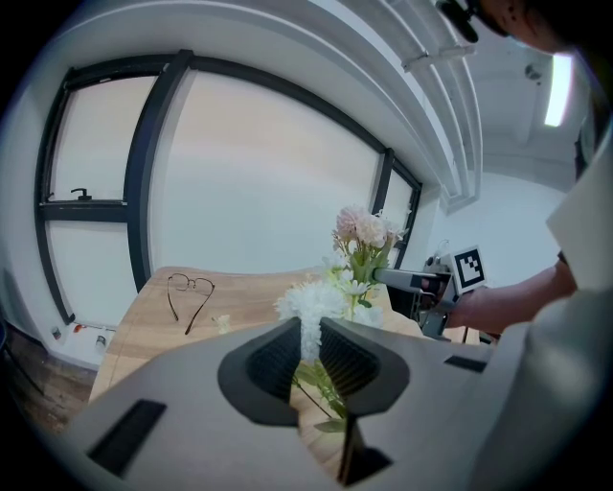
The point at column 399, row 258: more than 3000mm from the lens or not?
No.

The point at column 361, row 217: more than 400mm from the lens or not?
No.

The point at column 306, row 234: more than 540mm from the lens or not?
Yes.

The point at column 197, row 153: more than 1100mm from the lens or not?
No.

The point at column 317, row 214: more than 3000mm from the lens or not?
No.

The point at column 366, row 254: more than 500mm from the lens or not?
No.

